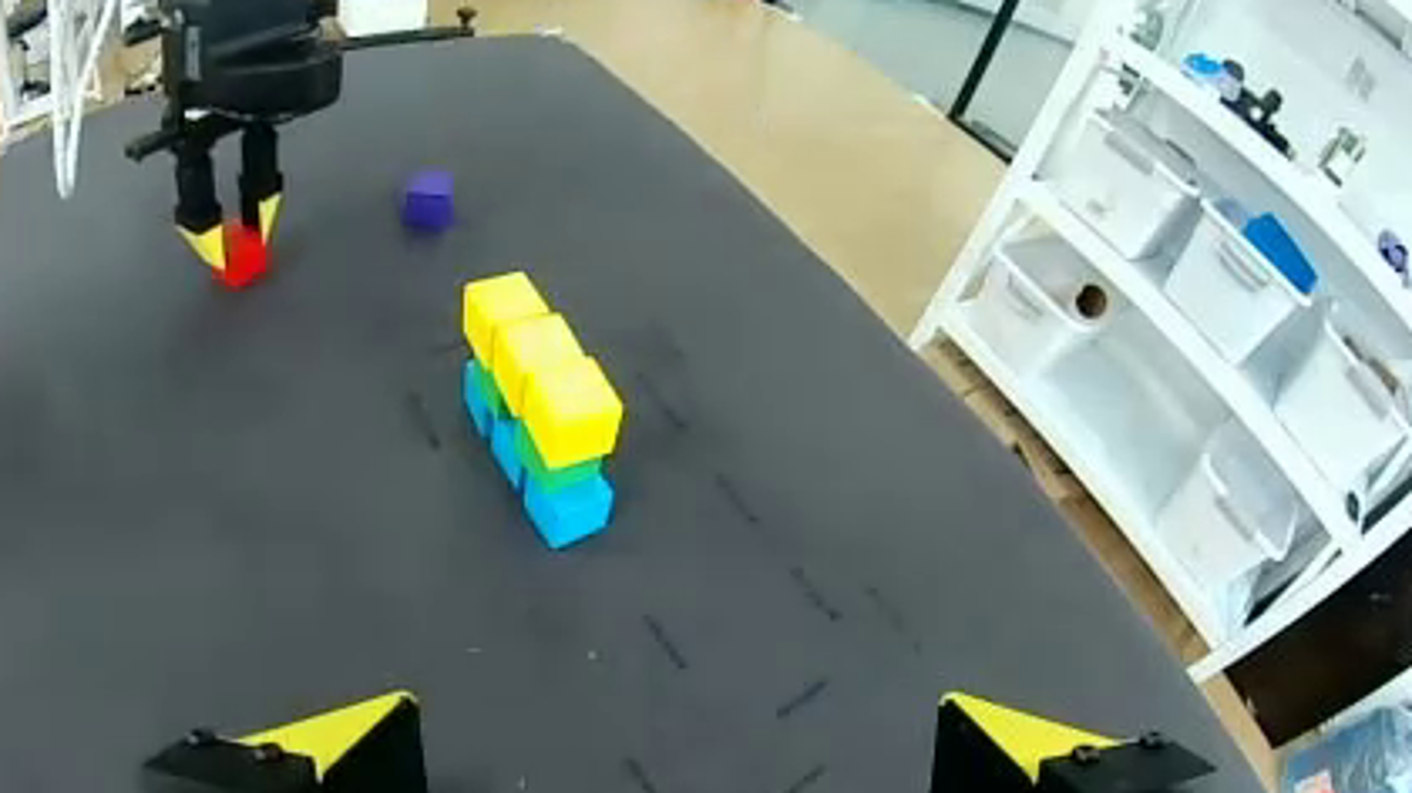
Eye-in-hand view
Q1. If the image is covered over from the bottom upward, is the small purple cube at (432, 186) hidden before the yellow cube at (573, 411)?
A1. No

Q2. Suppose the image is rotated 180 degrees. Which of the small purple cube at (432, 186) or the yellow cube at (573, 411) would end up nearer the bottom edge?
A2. The small purple cube

